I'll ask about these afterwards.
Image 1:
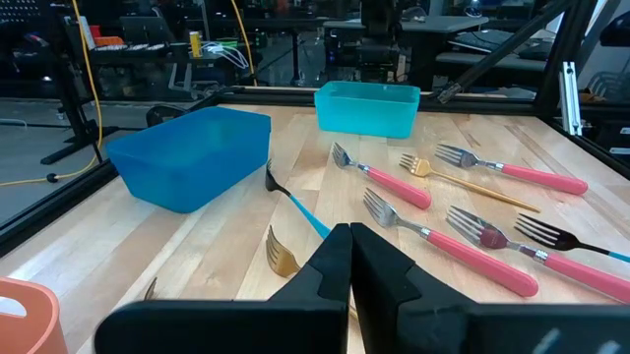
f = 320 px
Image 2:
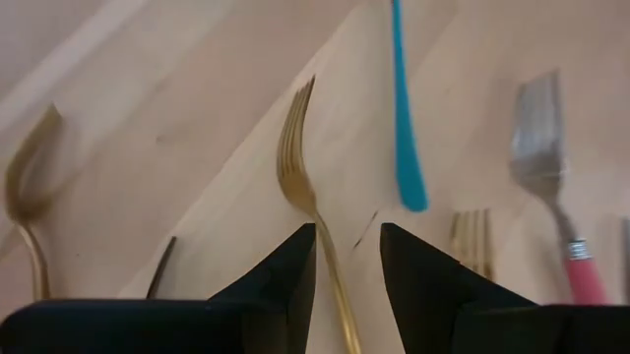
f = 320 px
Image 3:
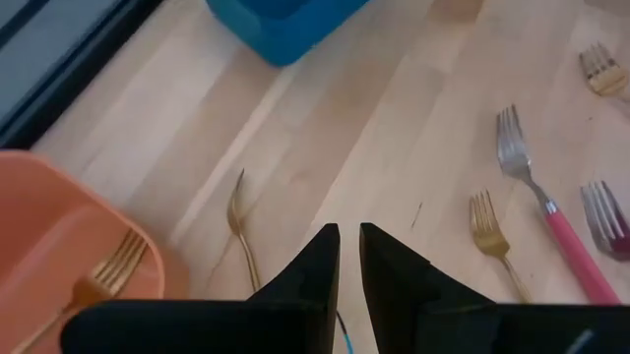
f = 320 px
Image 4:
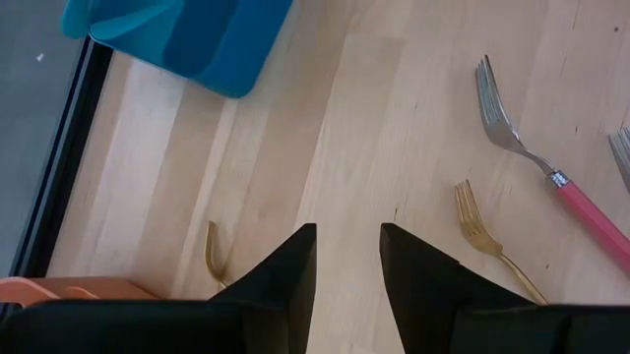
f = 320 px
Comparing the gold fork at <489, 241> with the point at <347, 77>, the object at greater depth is the point at <347, 77>.
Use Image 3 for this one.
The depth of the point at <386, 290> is 3.0 inches.
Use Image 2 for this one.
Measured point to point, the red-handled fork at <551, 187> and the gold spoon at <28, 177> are 9.7 inches apart.
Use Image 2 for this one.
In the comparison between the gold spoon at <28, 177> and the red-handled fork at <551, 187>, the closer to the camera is the gold spoon.
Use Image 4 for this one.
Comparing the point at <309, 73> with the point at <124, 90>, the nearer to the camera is the point at <309, 73>.
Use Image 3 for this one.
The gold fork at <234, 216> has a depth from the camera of 10.3 inches.
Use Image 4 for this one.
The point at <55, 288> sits 8.8 inches from the camera.
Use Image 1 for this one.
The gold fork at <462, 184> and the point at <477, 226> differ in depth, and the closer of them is the point at <477, 226>.
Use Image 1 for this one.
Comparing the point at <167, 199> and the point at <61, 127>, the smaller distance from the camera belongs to the point at <167, 199>.
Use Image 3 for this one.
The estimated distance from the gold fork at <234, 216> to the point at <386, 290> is 8.0 inches.
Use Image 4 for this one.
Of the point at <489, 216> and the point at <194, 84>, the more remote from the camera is the point at <194, 84>.
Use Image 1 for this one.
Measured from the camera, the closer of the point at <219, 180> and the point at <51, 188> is the point at <219, 180>.
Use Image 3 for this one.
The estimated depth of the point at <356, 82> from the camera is 11.9 inches.
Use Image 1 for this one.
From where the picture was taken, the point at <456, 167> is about 18.6 inches away.
